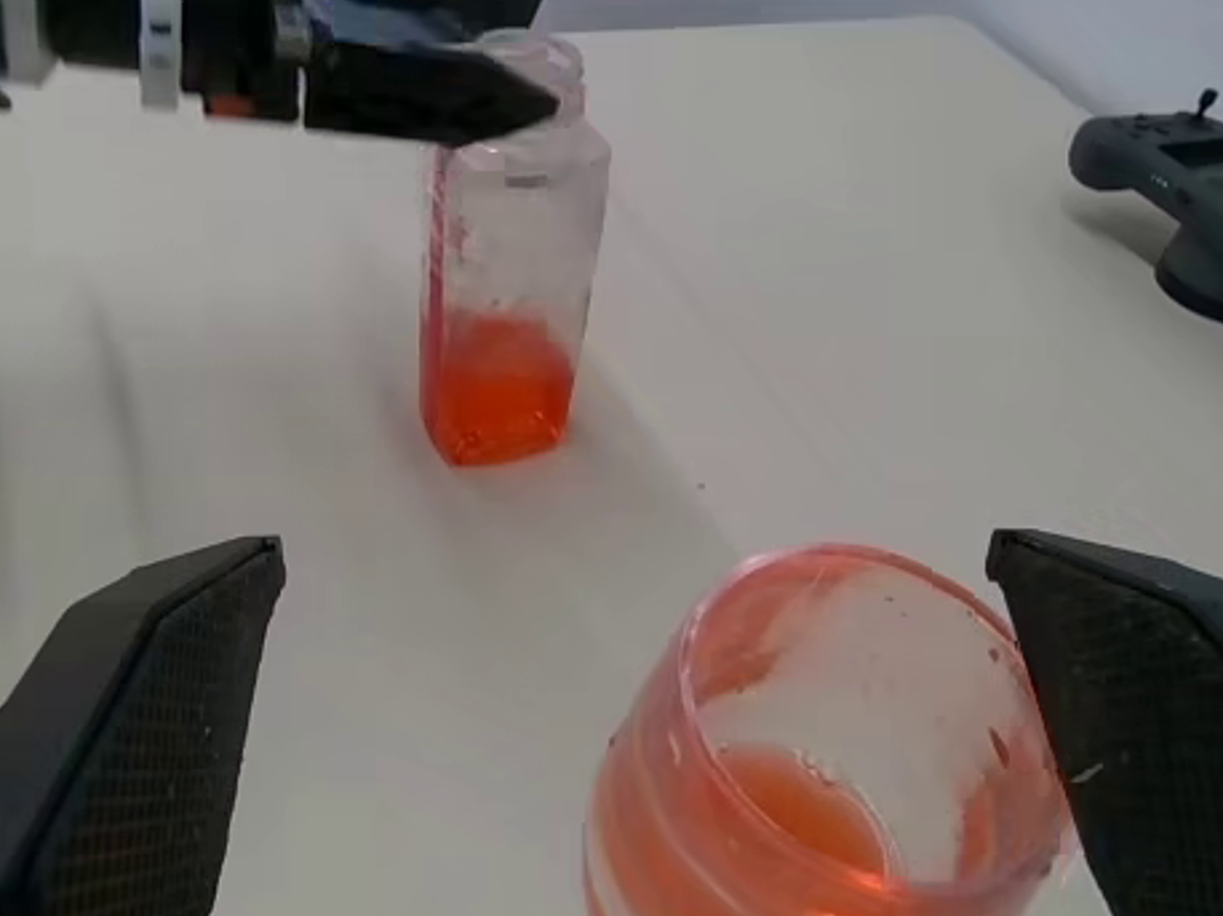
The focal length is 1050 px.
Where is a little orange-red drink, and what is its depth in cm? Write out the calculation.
Pixel: (498, 396)
Edge pixels: (423, 389), (570, 389)
Apparent size = 570 − 423 = 147 px
Physical size ≈ 5.5 cm
Depth = focal length × physical size / apparent size = 1050 × 5.5 / 147 = 39.3 cm
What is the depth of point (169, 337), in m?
0.444
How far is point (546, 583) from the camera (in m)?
0.375
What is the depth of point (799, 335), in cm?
50.1
